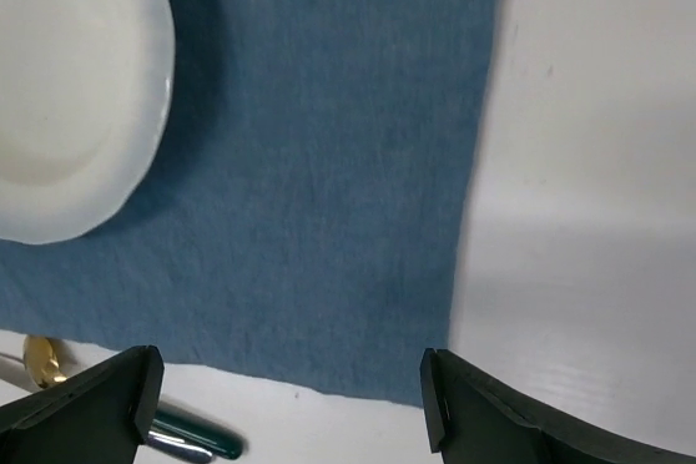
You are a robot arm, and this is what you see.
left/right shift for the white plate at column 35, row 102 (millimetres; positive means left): 158
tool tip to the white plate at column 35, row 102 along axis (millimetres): 191
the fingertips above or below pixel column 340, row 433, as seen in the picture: above
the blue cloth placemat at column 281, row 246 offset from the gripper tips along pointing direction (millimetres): 111
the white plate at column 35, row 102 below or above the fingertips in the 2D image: above
